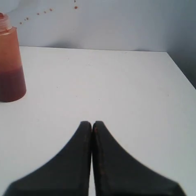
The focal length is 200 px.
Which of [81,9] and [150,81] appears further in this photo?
[81,9]

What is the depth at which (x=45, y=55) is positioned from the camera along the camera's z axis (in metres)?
0.66

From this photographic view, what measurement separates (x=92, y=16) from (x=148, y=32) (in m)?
0.20

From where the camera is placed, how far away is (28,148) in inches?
13.04

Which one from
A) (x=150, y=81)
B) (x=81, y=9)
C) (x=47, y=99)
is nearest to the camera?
(x=47, y=99)

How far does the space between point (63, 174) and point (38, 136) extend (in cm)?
31.0

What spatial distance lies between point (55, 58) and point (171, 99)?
1.235 ft

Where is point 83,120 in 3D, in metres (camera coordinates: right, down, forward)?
(-0.030, 0.044, 0.399)

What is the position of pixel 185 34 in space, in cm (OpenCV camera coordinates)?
(29.6, -21.5, 69.7)

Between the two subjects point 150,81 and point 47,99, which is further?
point 150,81

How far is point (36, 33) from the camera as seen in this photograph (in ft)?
2.26

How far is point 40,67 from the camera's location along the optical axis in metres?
0.58

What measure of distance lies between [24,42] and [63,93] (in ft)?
1.14

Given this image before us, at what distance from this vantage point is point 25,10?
639 millimetres

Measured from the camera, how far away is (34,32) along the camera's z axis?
68.6cm

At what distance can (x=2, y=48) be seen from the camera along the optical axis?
1.209ft

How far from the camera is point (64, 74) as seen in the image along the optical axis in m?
0.56

